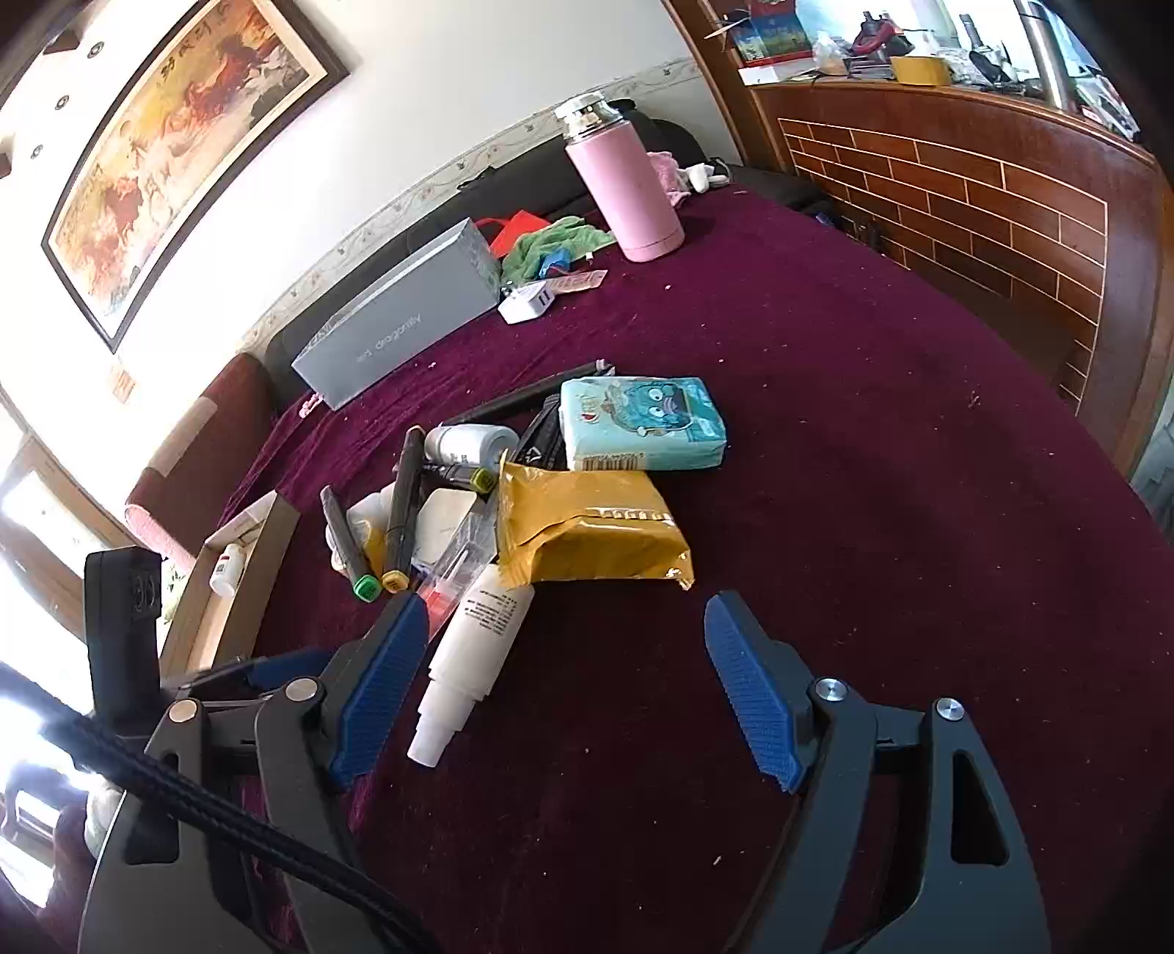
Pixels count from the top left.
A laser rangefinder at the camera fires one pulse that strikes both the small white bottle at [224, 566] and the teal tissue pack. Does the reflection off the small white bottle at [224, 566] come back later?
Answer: Yes
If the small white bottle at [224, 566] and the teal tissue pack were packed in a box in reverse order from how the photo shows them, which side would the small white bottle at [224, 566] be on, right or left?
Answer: Right
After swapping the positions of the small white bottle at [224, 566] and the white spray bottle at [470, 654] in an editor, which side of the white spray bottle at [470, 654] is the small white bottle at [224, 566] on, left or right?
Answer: Right
